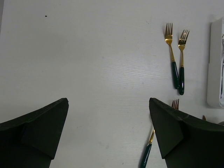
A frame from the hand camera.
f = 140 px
[request] Are my finger tips less than 100 cm off from the white tray at (214, 63)? (yes/no)
[reply] yes
